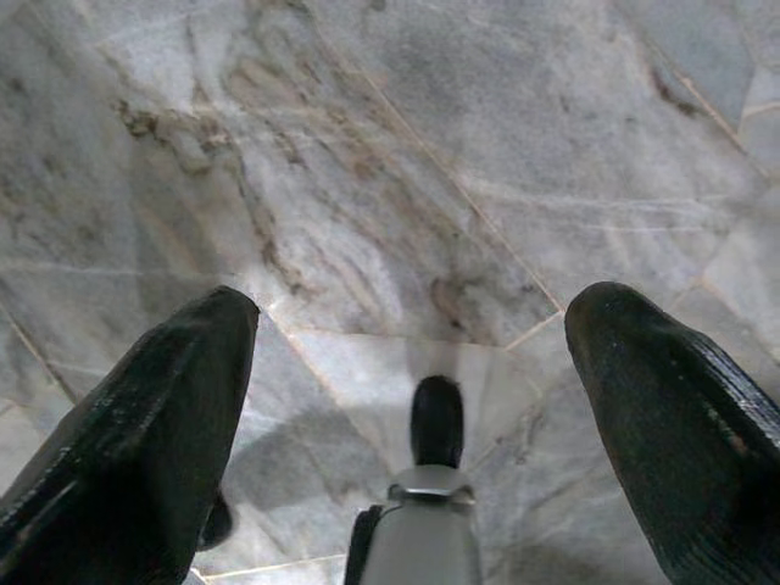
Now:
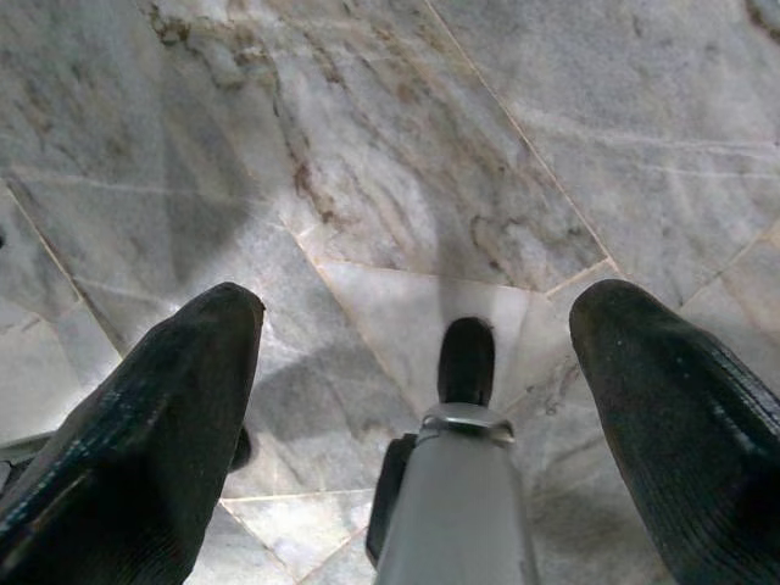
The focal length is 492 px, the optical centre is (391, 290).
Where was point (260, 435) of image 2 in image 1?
[240, 506]
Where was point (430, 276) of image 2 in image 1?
[397, 338]
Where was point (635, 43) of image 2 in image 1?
[564, 118]
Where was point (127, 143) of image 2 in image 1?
[98, 228]
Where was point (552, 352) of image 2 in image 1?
[517, 403]
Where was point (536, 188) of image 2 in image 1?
[489, 250]
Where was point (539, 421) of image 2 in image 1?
[510, 471]
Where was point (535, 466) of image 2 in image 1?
[511, 516]
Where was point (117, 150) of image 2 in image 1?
[89, 236]
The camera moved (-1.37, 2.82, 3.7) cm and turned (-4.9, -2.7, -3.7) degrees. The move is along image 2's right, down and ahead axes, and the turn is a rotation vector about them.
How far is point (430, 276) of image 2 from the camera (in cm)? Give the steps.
Same point in image 1: (397, 338)
Lens distortion: small
Without the rotation = (397, 338) rotated by (4.9, 2.7, 3.7) degrees = (418, 297)
Disparity in y = 297 - 276 = 21 px
Pixels from centre = 297 - 290 = 7 px
Depth = (focal length * move down - pixels from centre * move ahead) / disparity = (492 * 2.82 - 7 * 3.7) / 21 = (1387.44 - 25.9) / 21 = 1361.54 / 21 = 64.8 cm
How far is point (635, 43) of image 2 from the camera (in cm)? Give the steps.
Same point in image 1: (564, 118)
Lens distortion: small
Without the rotation = (564, 118) rotated by (4.9, 2.7, 3.7) degrees = (610, 79)
Disparity in y = 79 - 43 = 36 px
Pixels from centre = 79 - 290 = -211 px
Depth = (focal length * move down - pixels from centre * move ahead) / disparity = (492 * 2.82 - (-211) * 3.7) / 36 = (1387.44 - (-780.7)) / 36 = 2168.14 / 36 = 60.2 cm
